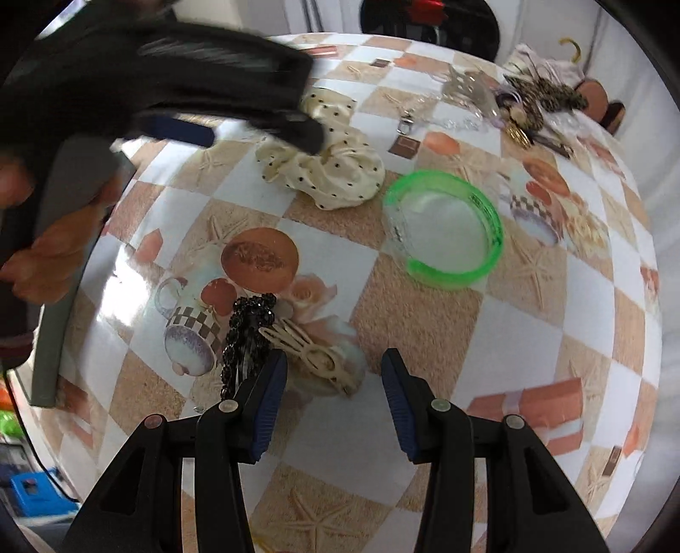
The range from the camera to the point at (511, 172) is 159 millimetres.
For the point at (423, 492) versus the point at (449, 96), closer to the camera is the point at (423, 492).
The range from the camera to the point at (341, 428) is 119 millimetres.
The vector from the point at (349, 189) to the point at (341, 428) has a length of 132 millimetres.
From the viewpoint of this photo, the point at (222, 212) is 170 millimetres away.
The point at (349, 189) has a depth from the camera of 147 millimetres.
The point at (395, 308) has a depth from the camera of 136 millimetres.
